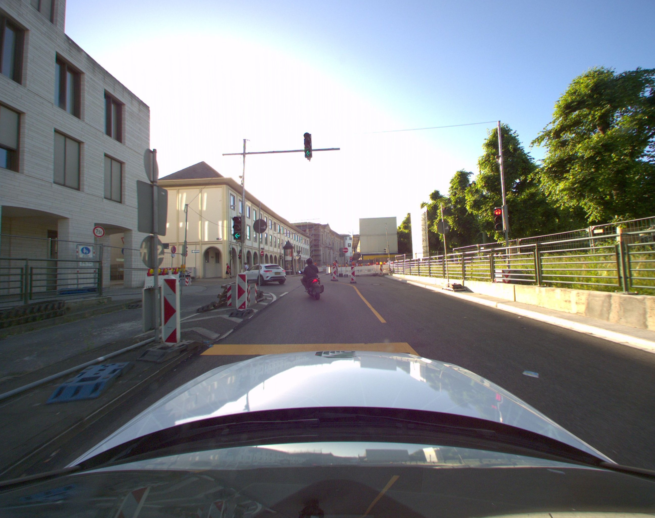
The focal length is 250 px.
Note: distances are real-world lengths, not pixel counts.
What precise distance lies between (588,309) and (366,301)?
579 centimetres

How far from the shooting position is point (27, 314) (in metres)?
5.78

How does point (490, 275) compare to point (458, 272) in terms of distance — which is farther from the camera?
point (458, 272)

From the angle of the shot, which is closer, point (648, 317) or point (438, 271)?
point (648, 317)

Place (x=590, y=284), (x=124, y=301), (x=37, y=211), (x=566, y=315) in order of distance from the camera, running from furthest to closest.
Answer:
(x=37, y=211), (x=124, y=301), (x=590, y=284), (x=566, y=315)

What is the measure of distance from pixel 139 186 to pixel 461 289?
11.6 metres

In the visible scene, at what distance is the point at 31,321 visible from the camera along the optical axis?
591cm

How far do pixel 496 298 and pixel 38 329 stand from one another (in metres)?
12.7

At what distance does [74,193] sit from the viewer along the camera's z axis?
12.2 metres

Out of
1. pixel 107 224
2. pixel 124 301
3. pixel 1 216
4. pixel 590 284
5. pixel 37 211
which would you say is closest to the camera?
pixel 590 284

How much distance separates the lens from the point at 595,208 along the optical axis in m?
11.7

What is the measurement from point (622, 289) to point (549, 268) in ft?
11.0

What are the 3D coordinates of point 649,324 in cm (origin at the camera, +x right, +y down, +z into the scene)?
(580, 120, 448)

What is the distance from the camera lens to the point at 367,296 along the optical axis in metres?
10.5

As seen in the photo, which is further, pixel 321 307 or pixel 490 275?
pixel 490 275

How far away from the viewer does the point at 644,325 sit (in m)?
4.54

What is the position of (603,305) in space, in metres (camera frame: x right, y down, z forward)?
(5.79, 1.01, 5.22)

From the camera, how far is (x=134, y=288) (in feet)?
49.3

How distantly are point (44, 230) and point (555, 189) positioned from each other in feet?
88.9

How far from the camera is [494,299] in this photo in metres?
8.10

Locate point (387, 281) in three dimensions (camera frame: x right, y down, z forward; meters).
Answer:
(4.09, 1.76, 18.20)

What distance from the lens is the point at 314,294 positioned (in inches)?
379

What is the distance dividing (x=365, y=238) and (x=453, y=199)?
1706 centimetres
